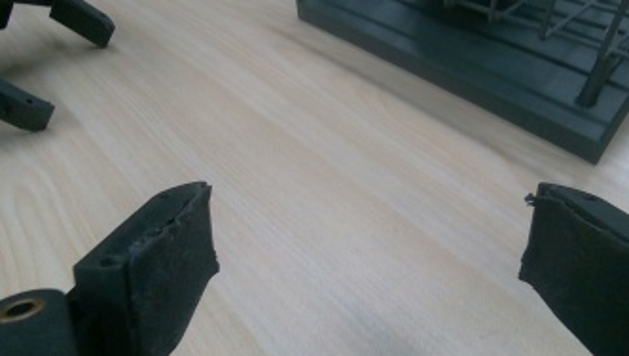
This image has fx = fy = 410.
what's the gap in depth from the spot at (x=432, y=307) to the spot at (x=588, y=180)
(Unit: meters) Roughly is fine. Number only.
0.03

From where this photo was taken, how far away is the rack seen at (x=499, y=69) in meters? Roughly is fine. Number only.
0.22

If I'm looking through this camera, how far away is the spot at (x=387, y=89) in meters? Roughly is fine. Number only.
0.25

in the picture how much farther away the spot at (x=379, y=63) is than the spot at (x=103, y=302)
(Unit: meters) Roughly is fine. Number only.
0.20

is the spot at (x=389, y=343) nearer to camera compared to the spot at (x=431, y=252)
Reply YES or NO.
YES.

